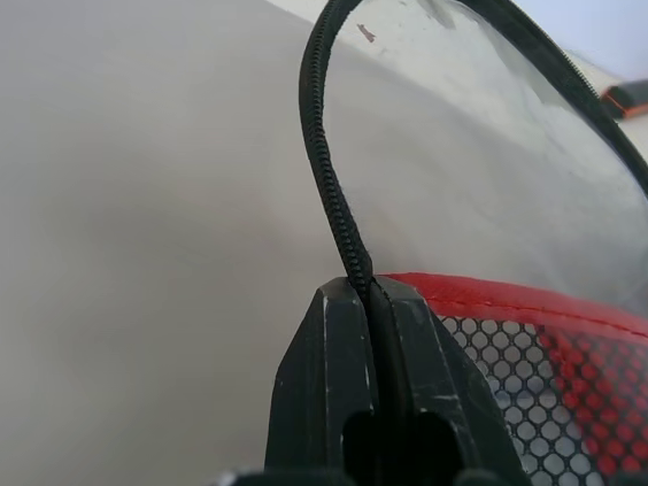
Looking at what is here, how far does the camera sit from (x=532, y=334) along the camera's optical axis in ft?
0.347

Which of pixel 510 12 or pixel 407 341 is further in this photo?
pixel 510 12

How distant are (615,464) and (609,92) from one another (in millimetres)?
375

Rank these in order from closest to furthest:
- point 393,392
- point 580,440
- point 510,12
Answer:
point 393,392, point 580,440, point 510,12

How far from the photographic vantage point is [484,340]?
103 mm

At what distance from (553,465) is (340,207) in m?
0.069

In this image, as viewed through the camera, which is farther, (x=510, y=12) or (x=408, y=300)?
(x=510, y=12)

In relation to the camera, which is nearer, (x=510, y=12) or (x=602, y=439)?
(x=602, y=439)

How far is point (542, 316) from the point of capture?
10.7 cm

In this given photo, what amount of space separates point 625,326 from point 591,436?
0.035m

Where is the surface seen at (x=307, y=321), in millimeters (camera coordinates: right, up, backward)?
(-3, -13, -76)

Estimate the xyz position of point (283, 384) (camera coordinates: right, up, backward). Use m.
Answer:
(-0.006, -0.021, -0.067)

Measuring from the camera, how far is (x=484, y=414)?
0.201 ft

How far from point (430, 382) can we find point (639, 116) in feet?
1.447

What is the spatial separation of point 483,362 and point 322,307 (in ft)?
0.154

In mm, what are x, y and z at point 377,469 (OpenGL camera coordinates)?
(8, -32, -64)

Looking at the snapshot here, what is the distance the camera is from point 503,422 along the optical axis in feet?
0.203

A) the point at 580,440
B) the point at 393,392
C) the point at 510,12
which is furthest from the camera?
the point at 510,12

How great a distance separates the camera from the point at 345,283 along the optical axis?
0.293ft

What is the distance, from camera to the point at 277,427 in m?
0.061

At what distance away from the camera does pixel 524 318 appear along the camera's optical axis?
106mm

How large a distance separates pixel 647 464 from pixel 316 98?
4.18 inches

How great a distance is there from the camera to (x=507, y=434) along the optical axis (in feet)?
0.199
